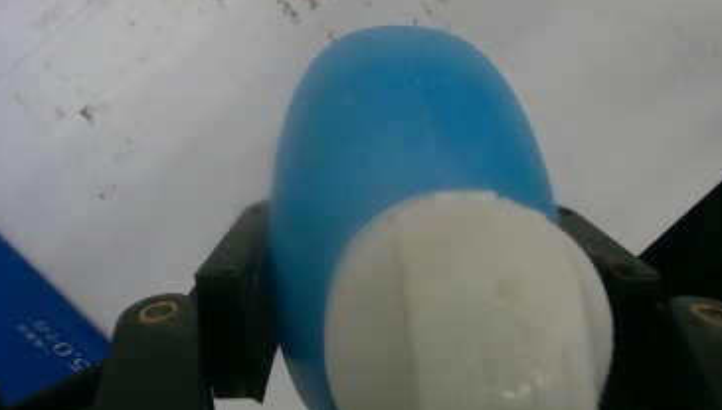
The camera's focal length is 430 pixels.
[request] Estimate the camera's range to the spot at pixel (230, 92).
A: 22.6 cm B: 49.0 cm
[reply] A
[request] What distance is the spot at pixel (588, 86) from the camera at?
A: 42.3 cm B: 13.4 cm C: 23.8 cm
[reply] C
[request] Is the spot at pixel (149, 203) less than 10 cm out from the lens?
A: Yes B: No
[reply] B
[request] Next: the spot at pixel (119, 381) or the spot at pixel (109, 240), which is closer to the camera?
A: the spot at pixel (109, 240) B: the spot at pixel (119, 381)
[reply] B
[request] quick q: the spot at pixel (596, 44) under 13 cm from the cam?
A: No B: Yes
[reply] A
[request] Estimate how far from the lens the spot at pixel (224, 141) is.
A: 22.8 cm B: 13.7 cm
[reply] A
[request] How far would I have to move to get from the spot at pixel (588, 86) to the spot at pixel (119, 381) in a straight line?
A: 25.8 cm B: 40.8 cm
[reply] A
